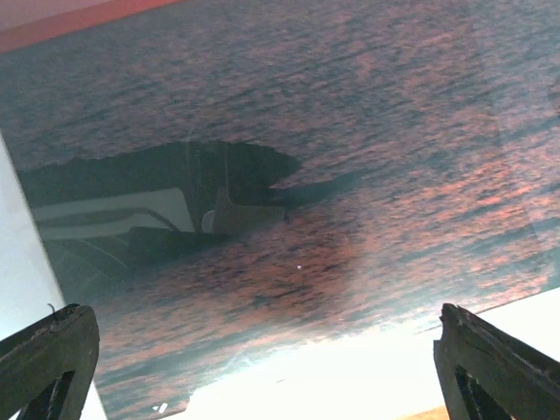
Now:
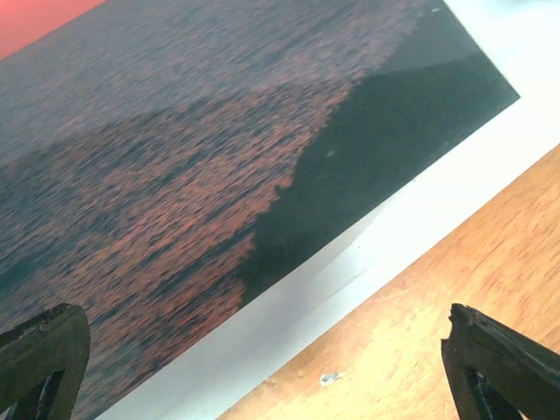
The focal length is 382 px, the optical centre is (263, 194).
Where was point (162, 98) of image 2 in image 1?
[542, 41]
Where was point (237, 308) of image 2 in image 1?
[541, 289]
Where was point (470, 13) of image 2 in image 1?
out of view
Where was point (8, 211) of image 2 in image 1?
[350, 116]
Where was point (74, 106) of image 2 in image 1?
[447, 20]
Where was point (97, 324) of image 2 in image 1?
[404, 260]
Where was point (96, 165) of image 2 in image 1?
[451, 95]
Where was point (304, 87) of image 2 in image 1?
out of view
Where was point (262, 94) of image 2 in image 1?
out of view
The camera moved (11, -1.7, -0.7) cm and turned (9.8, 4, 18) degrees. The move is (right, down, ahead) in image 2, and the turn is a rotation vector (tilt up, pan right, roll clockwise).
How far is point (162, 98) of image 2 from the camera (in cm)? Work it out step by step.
Same point in image 1: (542, 41)
Lens distortion: small
Without the rotation = (542, 41) rotated by (-9.8, -4, -18) degrees = (443, 51)
Disparity in x = 443 - 162 = 281 px
Pixels from centre = 443 - 263 = 180 px
Depth = (focal length * move right - pixels from centre * move ahead) / disparity = (382 * 11 - 180 * (-0.7)) / 281 = (4202 - (-126)) / 281 = 4328 / 281 = 15.4 cm
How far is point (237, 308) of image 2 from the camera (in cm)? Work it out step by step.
Same point in image 1: (541, 289)
Lens distortion: small
Without the rotation = (541, 289) rotated by (-9.8, -4, -18) degrees = (537, 266)
Disparity in x = 537 - 237 = 300 px
Pixels from centre = 537 - 263 = 274 px
Depth = (focal length * move right - pixels from centre * move ahead) / disparity = (382 * 11 - 274 * (-0.7)) / 300 = (4202 - (-191.8)) / 300 = 4393.8 / 300 = 14.6 cm
